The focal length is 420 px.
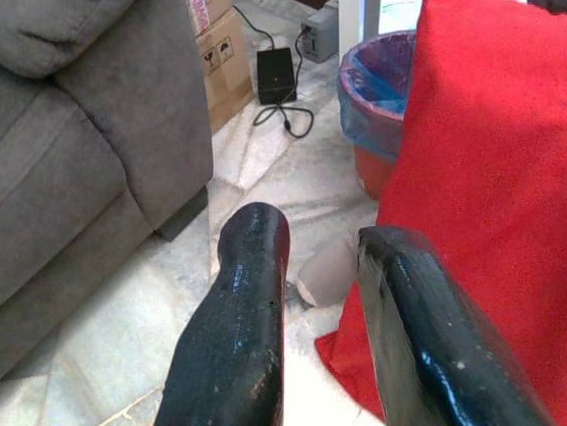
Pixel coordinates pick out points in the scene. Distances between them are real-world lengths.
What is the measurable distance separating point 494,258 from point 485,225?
0.107ft

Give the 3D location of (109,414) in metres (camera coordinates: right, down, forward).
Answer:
(-0.278, 0.322, 0.662)

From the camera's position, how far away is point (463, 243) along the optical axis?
0.382 meters

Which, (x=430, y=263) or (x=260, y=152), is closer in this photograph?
(x=430, y=263)

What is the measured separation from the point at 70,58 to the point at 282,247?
49.3 centimetres

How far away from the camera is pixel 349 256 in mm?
692

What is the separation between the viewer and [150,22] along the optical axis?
0.559m

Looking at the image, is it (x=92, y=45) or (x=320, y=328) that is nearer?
(x=92, y=45)

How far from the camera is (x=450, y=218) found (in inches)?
15.07

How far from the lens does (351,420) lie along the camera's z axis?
0.625m

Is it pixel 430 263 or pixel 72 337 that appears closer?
pixel 430 263

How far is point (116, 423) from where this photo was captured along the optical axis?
652 mm

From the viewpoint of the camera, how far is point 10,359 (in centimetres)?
62.8

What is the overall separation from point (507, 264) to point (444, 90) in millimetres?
162

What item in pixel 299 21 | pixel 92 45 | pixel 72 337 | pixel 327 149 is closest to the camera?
pixel 92 45

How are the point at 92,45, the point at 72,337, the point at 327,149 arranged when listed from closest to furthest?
1. the point at 92,45
2. the point at 72,337
3. the point at 327,149

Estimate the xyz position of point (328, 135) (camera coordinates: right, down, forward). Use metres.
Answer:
(0.105, -0.185, 0.988)

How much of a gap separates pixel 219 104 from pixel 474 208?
0.753 m

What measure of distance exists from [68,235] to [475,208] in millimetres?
522

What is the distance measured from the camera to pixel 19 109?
1.600 ft

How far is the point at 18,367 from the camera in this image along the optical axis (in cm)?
72.3

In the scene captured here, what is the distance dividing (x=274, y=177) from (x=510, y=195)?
2.059ft

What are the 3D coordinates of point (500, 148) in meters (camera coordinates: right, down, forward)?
(0.172, -0.051, 0.325)
